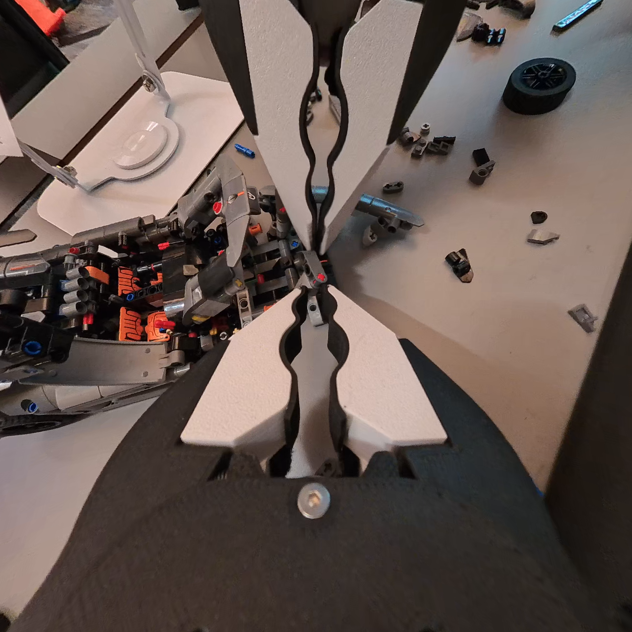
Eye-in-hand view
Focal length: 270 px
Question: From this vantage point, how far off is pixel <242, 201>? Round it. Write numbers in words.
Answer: Twelve centimetres

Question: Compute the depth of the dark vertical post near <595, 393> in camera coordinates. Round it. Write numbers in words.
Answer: Fourteen centimetres

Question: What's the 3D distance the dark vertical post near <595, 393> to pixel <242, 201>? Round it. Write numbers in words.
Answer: Twenty centimetres

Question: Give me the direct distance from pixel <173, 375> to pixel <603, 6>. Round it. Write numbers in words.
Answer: Forty-five centimetres

